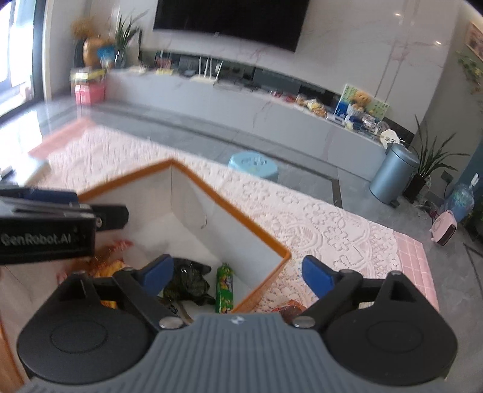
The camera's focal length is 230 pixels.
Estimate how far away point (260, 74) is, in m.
1.580
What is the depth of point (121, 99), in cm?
170.0
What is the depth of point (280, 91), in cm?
163.5
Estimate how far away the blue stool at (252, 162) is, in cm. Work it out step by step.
Actual size ~ 23.0 cm
Endpoints: (231, 156), (278, 171)
Size in pixels = sqrt((278 - 231)**2 + (171 - 156)**2) = 49 px
Depth = focal length * actual size / size in pixels = 230 * 23.0 / 49 = 108.0 cm
